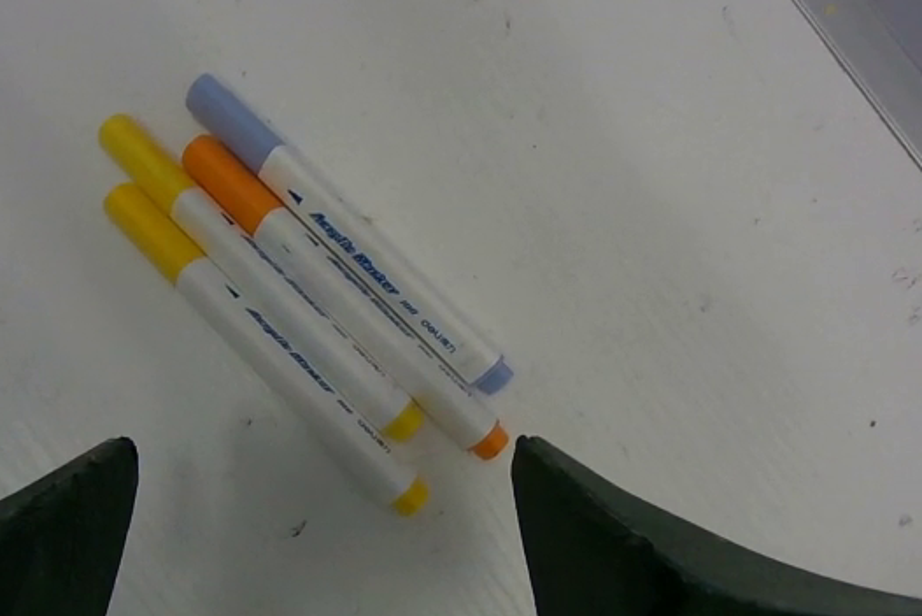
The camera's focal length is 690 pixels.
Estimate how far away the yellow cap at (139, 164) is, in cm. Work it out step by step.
Real size ~ 1.2 cm
Endpoints: (128, 175), (158, 146)
Size in pixels = sqrt((158 - 128)**2 + (175 - 146)**2) = 42 px
Depth = focal length * real size / size in pixels = 690 * 1.2 / 42 = 19.7 cm
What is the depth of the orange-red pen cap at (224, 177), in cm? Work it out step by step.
Real size ~ 3.0 cm
Endpoints: (191, 143), (264, 217)
Size in pixels = sqrt((264 - 191)**2 + (217 - 143)**2) = 104 px
Depth = focal length * real size / size in pixels = 690 * 3.0 / 104 = 19.9 cm
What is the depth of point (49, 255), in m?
0.20
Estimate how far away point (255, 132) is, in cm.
19.4
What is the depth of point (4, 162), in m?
0.20
